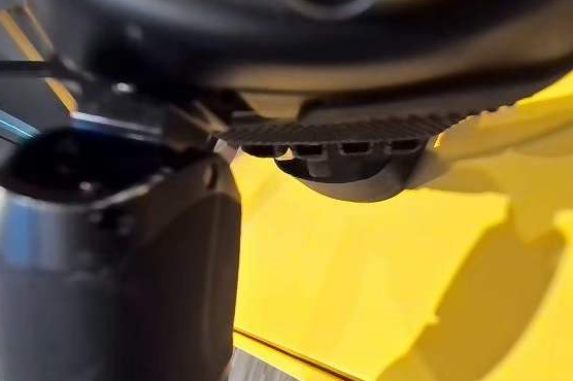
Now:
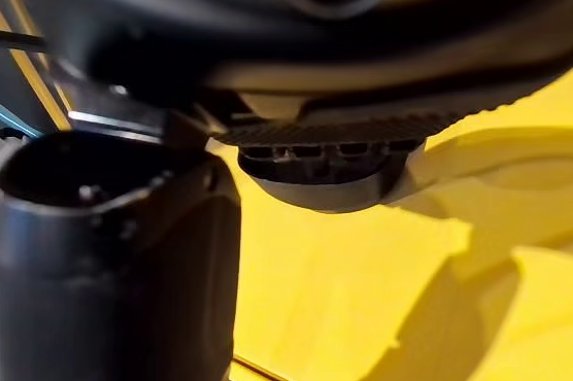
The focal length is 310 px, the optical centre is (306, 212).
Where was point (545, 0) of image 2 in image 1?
on the gripper
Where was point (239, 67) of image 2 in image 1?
on the gripper
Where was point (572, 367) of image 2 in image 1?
out of view
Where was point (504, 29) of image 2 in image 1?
on the gripper
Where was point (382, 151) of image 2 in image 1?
on the gripper
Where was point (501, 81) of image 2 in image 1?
on the gripper
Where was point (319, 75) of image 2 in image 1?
on the gripper
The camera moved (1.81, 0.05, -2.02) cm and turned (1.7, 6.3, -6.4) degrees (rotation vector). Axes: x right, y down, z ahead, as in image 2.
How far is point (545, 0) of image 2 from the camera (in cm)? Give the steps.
Match in image 1: it moves with the camera, so can't triangulate
Estimated depth ~ 4.3 cm
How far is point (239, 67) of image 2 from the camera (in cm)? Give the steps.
Match in image 1: it moves with the camera, so can't triangulate
Estimated depth ~ 4.7 cm
